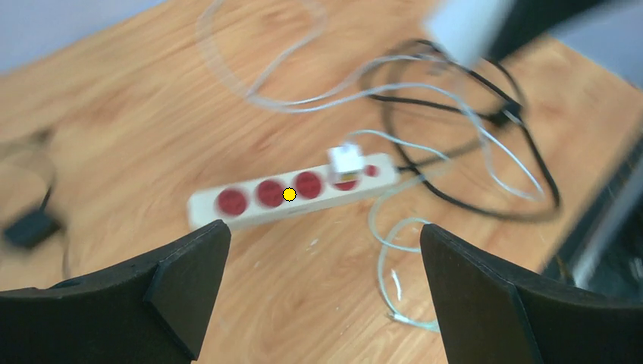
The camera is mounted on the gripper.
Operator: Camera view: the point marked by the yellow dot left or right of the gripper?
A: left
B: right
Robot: A: left
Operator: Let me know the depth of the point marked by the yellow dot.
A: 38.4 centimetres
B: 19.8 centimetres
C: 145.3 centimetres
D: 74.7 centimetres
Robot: A: 38.4 centimetres
